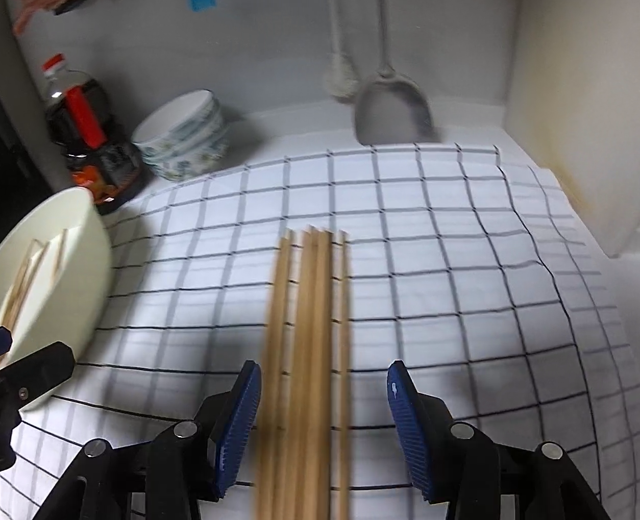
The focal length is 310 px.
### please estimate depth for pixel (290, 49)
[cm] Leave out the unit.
34.5

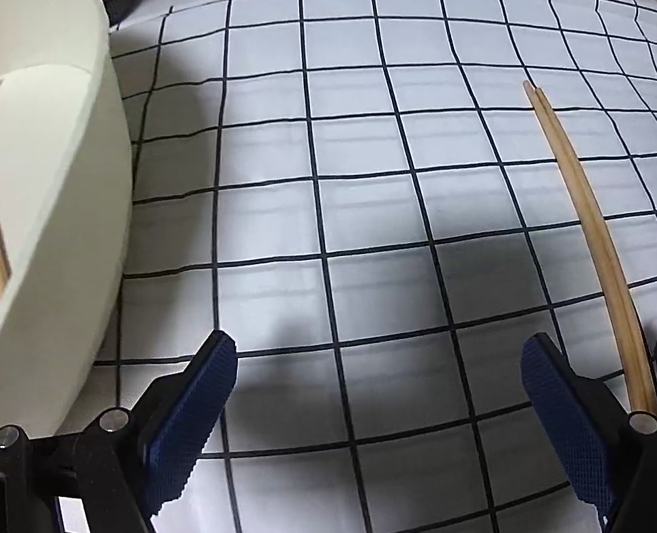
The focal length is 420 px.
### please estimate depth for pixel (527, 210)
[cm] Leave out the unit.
18.4

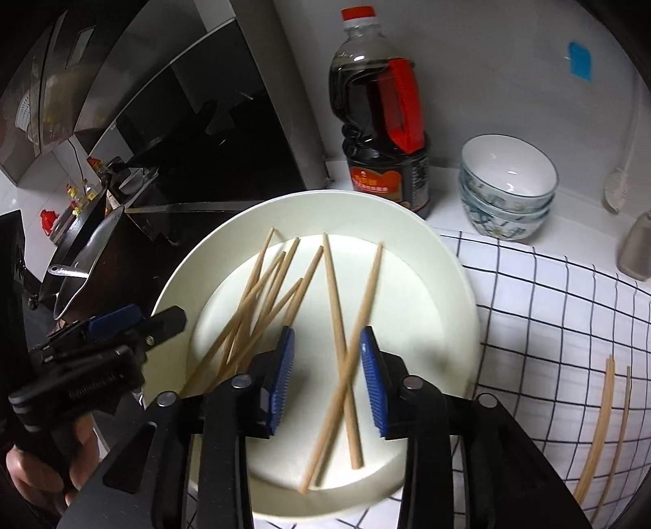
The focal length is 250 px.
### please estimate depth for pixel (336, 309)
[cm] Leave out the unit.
22.7

